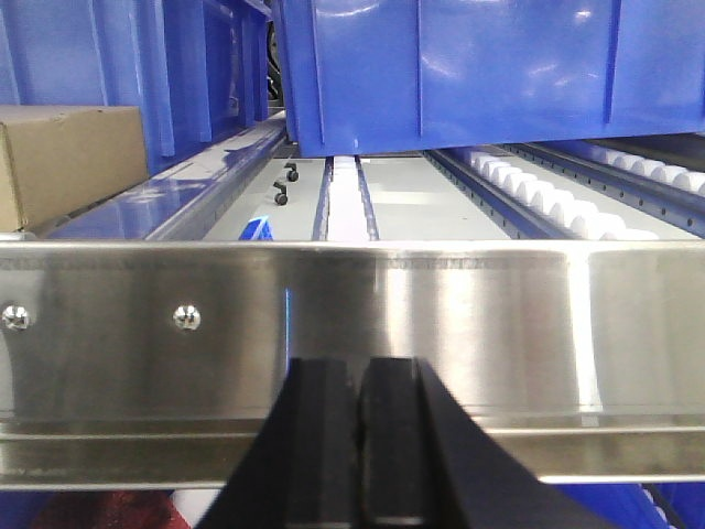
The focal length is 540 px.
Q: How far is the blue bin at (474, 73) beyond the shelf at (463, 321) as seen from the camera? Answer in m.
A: 0.338 m.
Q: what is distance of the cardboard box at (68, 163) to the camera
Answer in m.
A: 0.285 m.
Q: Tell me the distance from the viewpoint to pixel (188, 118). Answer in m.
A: 0.505 m.
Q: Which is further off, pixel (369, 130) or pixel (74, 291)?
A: Pixel (369, 130).
